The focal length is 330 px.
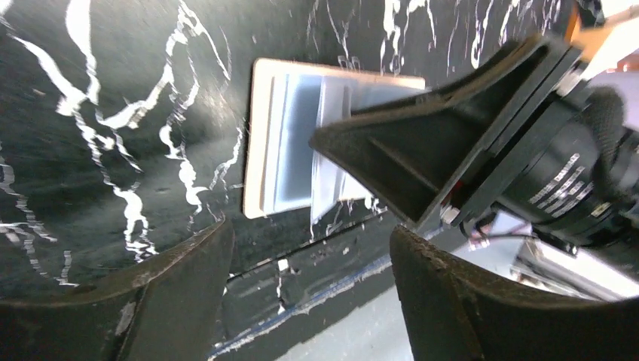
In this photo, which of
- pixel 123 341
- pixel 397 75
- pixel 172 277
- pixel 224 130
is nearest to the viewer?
pixel 123 341

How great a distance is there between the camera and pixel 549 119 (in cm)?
13.9

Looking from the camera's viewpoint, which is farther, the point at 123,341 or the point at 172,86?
the point at 172,86

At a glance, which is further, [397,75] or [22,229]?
[397,75]

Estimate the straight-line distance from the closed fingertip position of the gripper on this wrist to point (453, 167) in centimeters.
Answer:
7.7

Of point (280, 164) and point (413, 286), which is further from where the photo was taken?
point (280, 164)

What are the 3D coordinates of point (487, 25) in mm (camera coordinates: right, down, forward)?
(173, -159, 321)

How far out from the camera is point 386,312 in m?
0.434

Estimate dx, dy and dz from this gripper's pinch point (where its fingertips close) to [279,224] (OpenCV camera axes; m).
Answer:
(-0.024, 0.014, 0.105)

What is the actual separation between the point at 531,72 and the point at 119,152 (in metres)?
0.192

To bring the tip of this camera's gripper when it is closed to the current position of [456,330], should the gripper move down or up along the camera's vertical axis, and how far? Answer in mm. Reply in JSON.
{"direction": "down", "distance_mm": 17}

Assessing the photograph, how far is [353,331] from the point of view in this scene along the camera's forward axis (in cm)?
39.8

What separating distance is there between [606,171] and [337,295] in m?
0.255

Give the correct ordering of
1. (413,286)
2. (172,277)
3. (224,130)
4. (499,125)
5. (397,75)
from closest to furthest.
(172,277)
(413,286)
(499,125)
(224,130)
(397,75)

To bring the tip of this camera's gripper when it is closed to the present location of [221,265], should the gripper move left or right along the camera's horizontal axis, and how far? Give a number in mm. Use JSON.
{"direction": "left", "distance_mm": 34}

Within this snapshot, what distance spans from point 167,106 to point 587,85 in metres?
0.193

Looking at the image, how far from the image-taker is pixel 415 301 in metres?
0.105

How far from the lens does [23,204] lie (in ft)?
0.491

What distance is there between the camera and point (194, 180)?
0.646 ft

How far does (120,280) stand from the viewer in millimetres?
75

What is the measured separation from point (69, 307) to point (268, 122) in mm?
173

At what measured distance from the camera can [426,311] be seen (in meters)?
0.096

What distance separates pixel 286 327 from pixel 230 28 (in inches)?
10.26

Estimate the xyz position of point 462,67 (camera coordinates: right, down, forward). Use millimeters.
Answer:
(148, -116, 322)

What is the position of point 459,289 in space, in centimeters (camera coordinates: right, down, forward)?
(3.3, 2.4, 7.4)

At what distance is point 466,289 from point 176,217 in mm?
174

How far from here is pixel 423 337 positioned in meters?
0.098
